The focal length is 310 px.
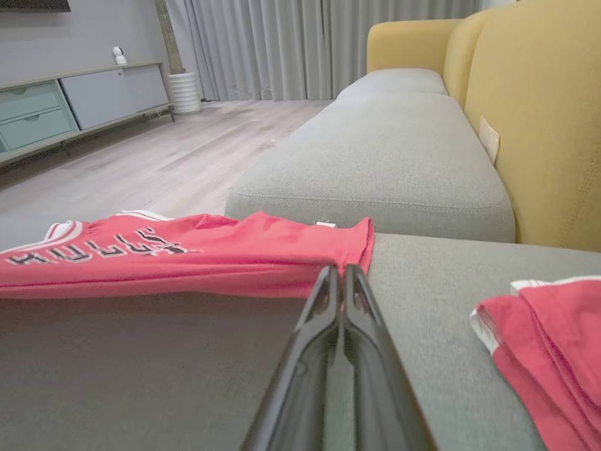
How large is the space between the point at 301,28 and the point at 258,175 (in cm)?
335.0

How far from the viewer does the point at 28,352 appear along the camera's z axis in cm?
25.0

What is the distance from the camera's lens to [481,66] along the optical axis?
3.416ft

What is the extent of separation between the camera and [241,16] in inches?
137.66

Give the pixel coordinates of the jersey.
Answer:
[188, 256]

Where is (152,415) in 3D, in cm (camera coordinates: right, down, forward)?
(-9.2, 11.8, 19.1)

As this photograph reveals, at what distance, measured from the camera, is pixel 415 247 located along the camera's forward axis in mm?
335

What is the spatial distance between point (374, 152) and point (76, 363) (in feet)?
1.938

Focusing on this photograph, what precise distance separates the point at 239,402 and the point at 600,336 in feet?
0.728

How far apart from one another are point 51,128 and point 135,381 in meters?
2.409

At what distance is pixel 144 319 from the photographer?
0.265 metres

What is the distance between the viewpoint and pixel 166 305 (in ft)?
0.904

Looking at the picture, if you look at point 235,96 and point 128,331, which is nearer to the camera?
point 128,331

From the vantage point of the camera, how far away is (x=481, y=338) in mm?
199

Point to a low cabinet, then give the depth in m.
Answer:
(32,113), 1.943 m

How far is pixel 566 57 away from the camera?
0.410 m

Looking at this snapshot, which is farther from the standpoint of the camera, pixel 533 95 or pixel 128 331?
pixel 533 95

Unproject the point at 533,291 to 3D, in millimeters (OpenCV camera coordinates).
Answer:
(163, 46, 193)

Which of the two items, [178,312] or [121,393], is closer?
[121,393]
